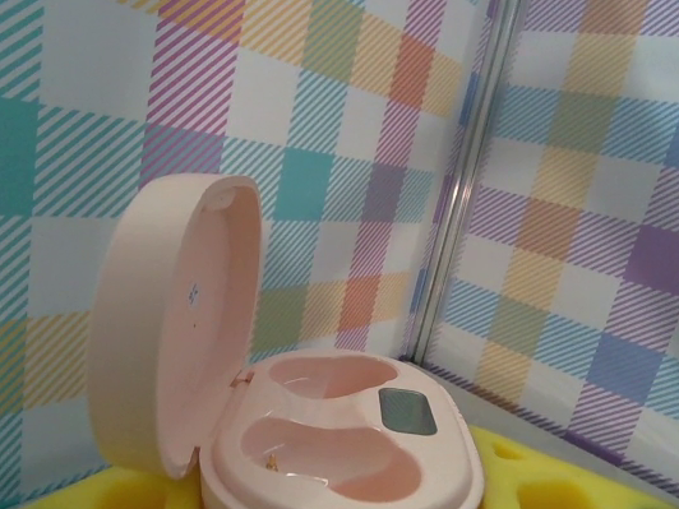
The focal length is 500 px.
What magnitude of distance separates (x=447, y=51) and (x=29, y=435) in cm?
73.4

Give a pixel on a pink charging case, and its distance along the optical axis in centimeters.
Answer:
[345, 454], 7.1 centimeters

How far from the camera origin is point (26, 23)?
36.4 cm

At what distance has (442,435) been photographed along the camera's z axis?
0.073 meters

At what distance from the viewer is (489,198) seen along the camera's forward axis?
0.900 metres

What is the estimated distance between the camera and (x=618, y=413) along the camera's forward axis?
0.775 m

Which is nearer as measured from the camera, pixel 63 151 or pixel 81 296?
pixel 63 151

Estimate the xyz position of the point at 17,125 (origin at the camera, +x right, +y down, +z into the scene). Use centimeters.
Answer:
(-24.2, -9.7, 37.6)

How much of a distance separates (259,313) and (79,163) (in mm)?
285

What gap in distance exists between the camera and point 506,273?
88.6cm

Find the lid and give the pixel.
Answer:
(172, 322)

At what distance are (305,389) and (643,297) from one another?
81.2 cm

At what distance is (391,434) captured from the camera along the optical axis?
0.236ft

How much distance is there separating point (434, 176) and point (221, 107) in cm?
45.9

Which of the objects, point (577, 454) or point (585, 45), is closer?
point (577, 454)

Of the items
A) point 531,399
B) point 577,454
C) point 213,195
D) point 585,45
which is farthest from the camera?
point 531,399

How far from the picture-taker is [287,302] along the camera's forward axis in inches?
26.27

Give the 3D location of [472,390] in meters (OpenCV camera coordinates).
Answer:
(0.250, 0.256, 0.929)

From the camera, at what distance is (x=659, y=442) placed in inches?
29.21
